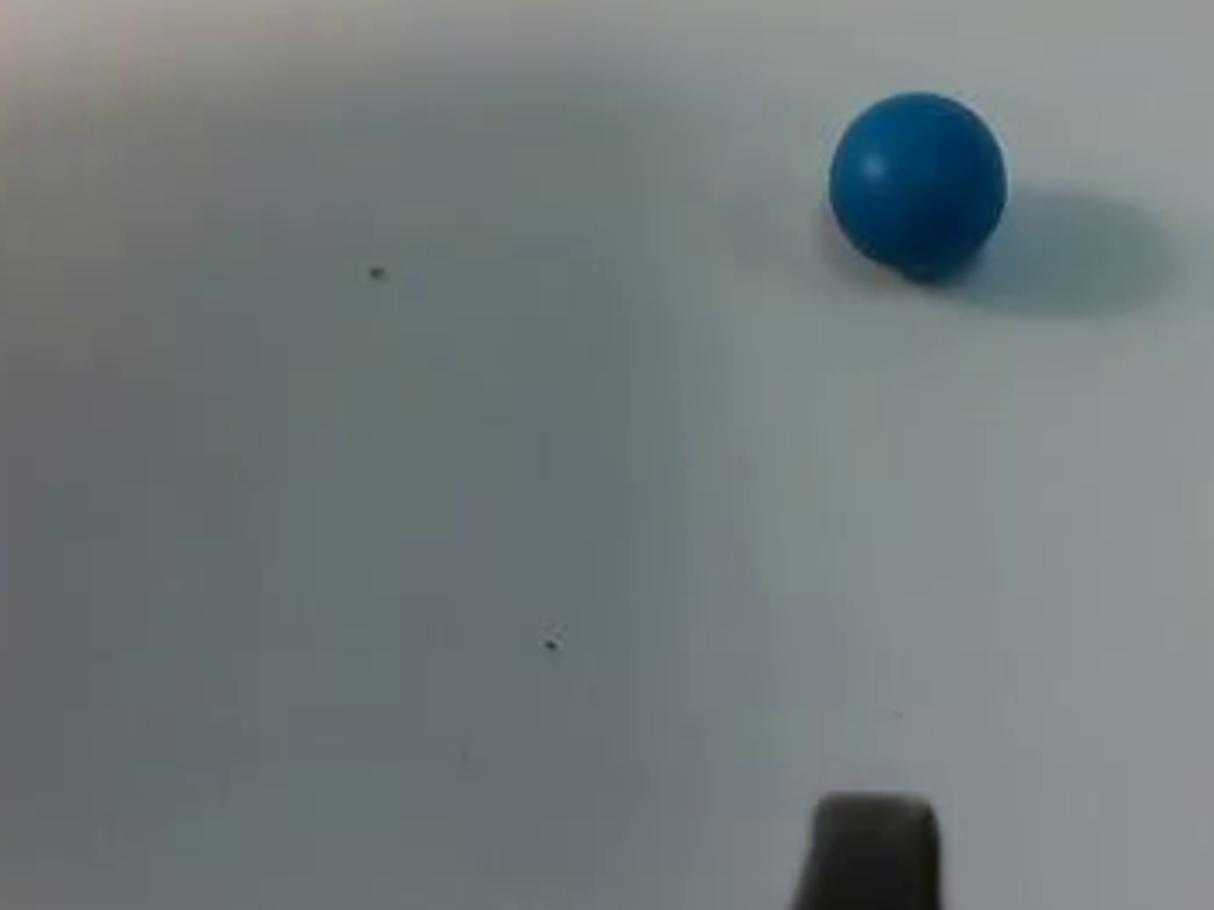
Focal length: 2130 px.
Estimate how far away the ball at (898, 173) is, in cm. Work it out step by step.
Actual size ~ 4.3 cm
Opposite edges: (837, 143), (999, 224)
Apparent size = sqrt((999 - 837)**2 + (224 - 143)**2) = 181 px
Distance = focal length * actual size / apparent size = 2130 * 4.3 / 181 = 50.6 cm
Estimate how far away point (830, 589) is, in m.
0.47
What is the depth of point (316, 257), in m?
0.53
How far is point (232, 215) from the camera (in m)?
0.54
